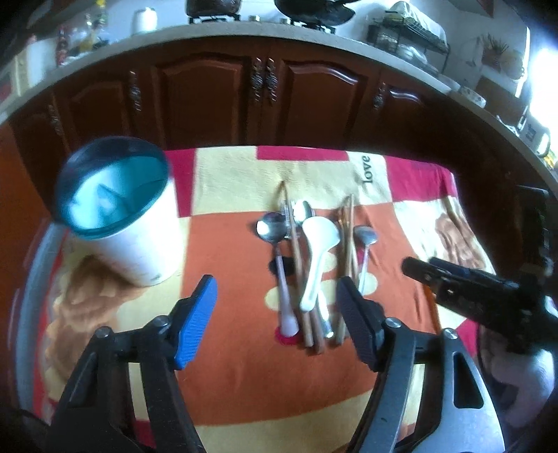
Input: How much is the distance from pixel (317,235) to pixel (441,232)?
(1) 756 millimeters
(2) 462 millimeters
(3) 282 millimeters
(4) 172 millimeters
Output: 3
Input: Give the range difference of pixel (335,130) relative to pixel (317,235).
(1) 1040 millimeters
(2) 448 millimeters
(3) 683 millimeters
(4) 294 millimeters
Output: 2
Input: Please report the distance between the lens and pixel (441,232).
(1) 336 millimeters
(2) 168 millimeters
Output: 1
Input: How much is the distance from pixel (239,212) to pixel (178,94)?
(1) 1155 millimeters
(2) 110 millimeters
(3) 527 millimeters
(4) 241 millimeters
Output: 3
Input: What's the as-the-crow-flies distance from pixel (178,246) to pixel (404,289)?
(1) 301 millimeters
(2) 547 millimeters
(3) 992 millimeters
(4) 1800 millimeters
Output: 1
